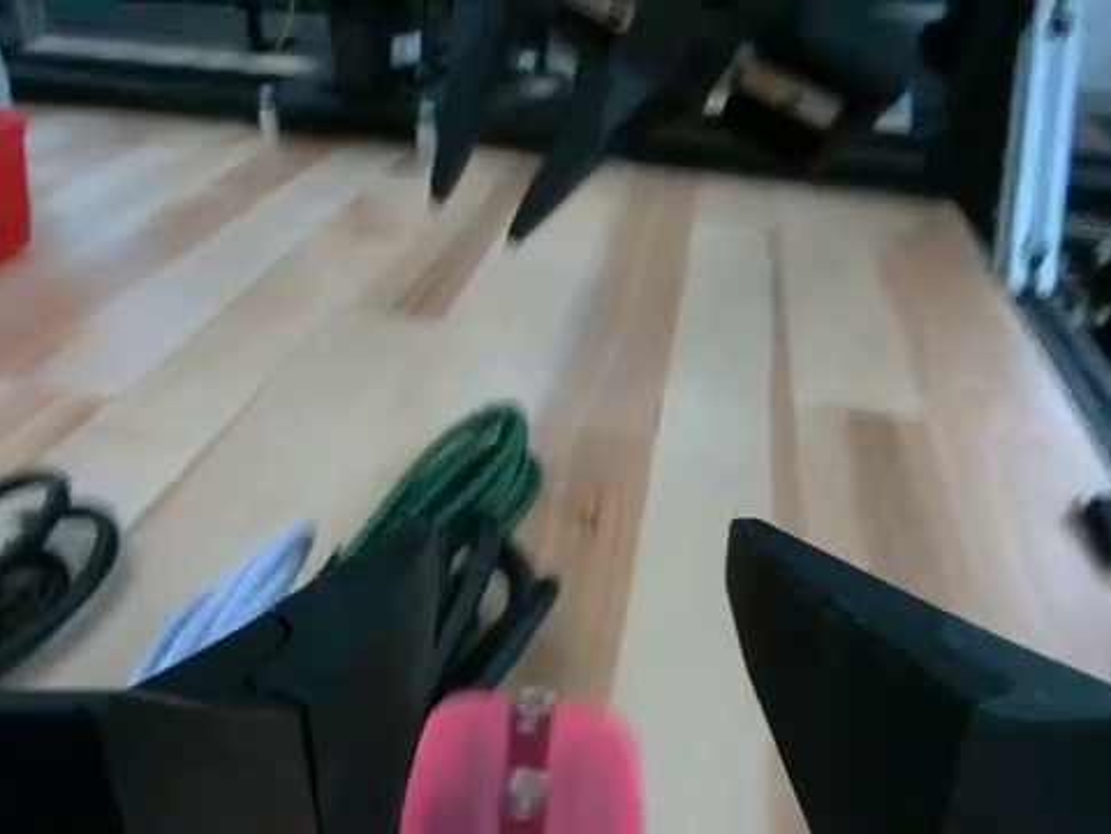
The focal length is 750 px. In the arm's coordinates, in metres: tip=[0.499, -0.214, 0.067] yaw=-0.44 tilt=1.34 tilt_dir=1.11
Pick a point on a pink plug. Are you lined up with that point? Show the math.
Pink plug: at (521, 772)
Going straight down, the gripper lands at: (548, 805)
Gap right in the picture ≈ -0.008 m
Gap up in the picture ≈ -0.018 m (measured in the arm's xy plane; from this camera angle, the point appears above the landing spot)
Picture right, in the arm's axes = (cos(yaw), sin(yaw)) = (cos(-0.44), sin(-0.44)) = (0.905, -0.426)
Picture up, in the arm's axes = (-sin(yaw), cos(yaw)) = (0.426, 0.905)
Move = gap right × picture right + gap up × picture up = -0.008 × (0.905, -0.426) + (-0.018) × (0.426, 0.905) = (-0.015, -0.013) m
Target = tip + move = (0.499, -0.214) + (-0.015, -0.013) = (0.484, -0.227) m
Distance to move = √((-0.015)² + (-0.013)²) = 0.01985 m
Lined up (within 0.02 m)? 0.01985 < 0.02, so yes
